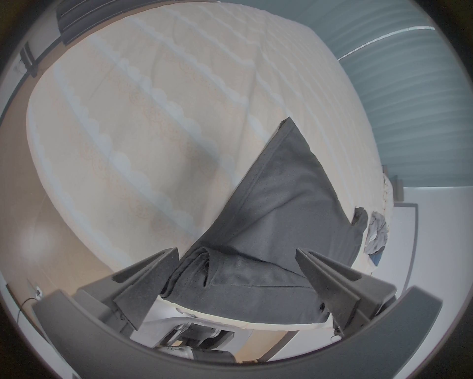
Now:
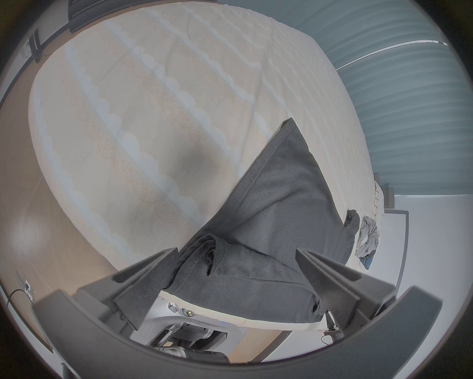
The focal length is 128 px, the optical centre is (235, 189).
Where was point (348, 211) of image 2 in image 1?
[355, 209]
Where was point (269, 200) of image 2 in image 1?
[267, 208]
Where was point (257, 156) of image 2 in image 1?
[253, 162]
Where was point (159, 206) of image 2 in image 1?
[155, 221]
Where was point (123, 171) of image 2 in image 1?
[118, 190]
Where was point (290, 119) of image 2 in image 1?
[288, 119]
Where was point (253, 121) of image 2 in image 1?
[247, 124]
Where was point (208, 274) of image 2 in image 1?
[204, 285]
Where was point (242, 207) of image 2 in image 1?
[239, 216]
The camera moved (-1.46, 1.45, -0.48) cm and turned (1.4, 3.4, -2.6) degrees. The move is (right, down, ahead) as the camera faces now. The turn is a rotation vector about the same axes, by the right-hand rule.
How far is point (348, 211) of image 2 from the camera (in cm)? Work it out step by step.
In image 1: (355, 209)
Lens distortion: too large to triangulate
Estimated depth: about 35.7 cm
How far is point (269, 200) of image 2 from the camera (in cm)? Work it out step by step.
In image 1: (267, 208)
Lens distortion: small
Without the rotation = (267, 208) rotated by (-1.4, -3.4, 2.6) degrees = (258, 212)
Parallax in y = 212 - 200 = 12 px
Pixels from centre = 212 - 189 = 23 px
Depth = (focal length * move down - pixels from centre * move ahead) / parallax = (128 * 1.45 - 23 * (-0.48)) / 12 = (185.6 - (-11.04)) / 12 = 196.64 / 12 = 16.4 cm
